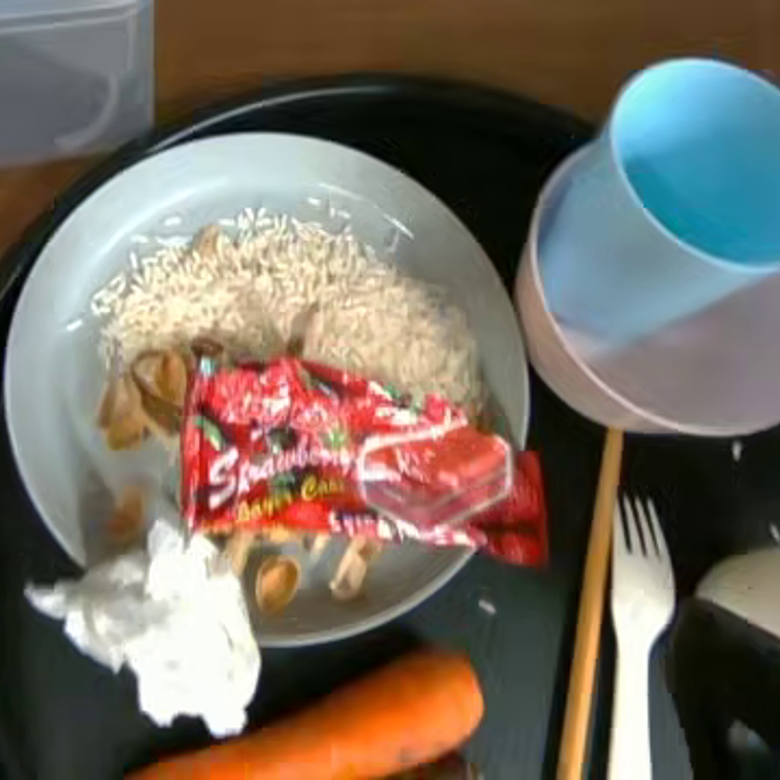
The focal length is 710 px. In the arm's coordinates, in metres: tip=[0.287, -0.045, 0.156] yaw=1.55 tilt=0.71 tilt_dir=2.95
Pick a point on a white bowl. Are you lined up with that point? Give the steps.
White bowl: pixel (72, 304)
Spot straight below the gripper: (260, 594)
Gap right in the picture ~ -0.073 m
Gap up in the picture ~ 0.102 m
Picture right, in the arm's axes = (cos(yaw), sin(yaw)) = (cos(1.55), sin(1.55)) = (0.021, 1.000)
Picture up, in the arm's axes = (-sin(yaw), cos(yaw)) = (-1.000, 0.021)
Move = gap right * picture right + gap up * picture up = -0.073 * (0.021, 1.000) + 0.102 * (-1.000, 0.021) = (-0.104, -0.071) m
Goal = tip + move = (0.287, -0.045) + (-0.104, -0.071) = (0.183, -0.116) m
Length of the move = sqrt((-0.104)**2 + (-0.071)**2) = 0.126 m
Lined up (within 0.02 m)? 0.126 >= 0.02, so no
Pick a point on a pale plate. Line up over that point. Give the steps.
Pale plate: pixel (722, 380)
Spot straight below the gripper: (260, 594)
Gap right in the picture ~ 0.181 m
Gap up in the picture ~ 0.085 m
Picture right, in the arm's axes = (cos(yaw), sin(yaw)) = (cos(1.55), sin(1.55)) = (0.021, 1.000)
Picture up, in the arm's axes = (-sin(yaw), cos(yaw)) = (-1.000, 0.021)
Move = gap right * picture right + gap up * picture up = 0.181 * (0.021, 1.000) + 0.085 * (-1.000, 0.021) = (-0.081, 0.183) m
Goal = tip + move = (0.287, -0.045) + (-0.081, 0.183) = (0.206, 0.138) m
Length of the move = sqrt((-0.081)**2 + 0.183**2) = 0.200 m
Lined up already (within 0.02 m)? 0.200 >= 0.02, so no
